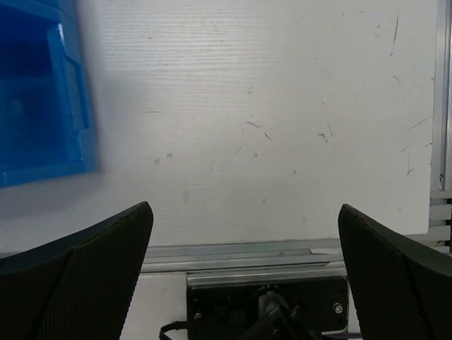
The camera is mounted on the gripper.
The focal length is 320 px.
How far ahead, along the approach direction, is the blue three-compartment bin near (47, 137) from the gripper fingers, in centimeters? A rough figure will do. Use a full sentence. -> Ignoring sideways offset, the blue three-compartment bin near (47, 137) is ahead of the fingertips along the gripper's pointing direction by 16 centimeters.
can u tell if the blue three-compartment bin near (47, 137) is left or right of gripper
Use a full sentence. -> To grasp the blue three-compartment bin near (47, 137), the jaws have to slide left.
